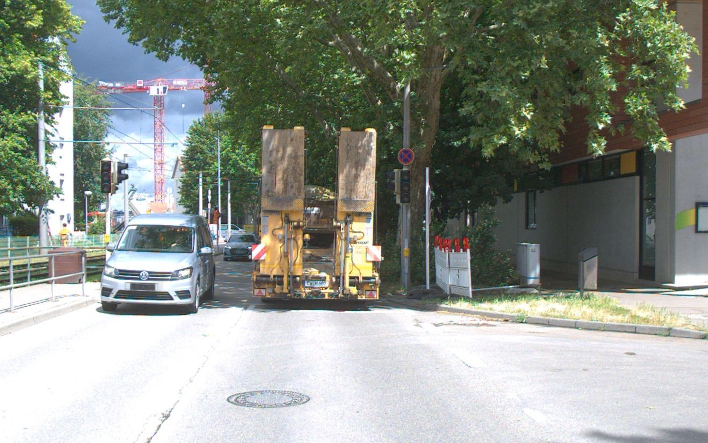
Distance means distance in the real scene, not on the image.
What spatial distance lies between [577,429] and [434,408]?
124 cm

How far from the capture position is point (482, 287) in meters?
20.3

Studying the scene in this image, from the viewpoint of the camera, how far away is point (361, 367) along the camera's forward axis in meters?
8.97

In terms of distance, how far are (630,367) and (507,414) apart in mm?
2975

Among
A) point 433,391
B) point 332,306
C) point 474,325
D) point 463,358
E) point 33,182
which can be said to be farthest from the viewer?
point 33,182

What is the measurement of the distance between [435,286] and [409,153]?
132 inches

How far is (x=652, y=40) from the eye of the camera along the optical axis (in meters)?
15.2

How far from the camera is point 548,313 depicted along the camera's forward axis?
1390 centimetres

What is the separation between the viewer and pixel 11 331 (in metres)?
10.9

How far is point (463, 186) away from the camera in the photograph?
2813 centimetres

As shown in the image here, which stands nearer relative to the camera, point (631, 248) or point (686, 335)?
point (686, 335)

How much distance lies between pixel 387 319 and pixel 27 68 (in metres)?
31.8

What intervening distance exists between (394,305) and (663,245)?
30.4ft

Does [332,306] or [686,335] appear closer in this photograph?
[686,335]

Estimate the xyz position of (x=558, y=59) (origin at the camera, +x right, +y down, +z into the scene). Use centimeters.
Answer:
(461, -348, 1802)

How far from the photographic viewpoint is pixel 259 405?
6.94 metres

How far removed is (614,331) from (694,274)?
33.0 feet

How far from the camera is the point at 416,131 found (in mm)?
24077

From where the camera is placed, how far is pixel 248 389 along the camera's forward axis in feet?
24.9

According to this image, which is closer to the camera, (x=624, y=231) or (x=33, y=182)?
(x=624, y=231)

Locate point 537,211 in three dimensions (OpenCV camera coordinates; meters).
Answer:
(7.58, -0.40, 32.67)

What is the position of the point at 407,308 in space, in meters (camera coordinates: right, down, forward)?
(1.07, 1.67, 15.77)

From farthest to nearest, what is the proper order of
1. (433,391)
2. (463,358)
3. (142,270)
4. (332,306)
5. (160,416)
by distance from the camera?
(332,306) → (142,270) → (463,358) → (433,391) → (160,416)
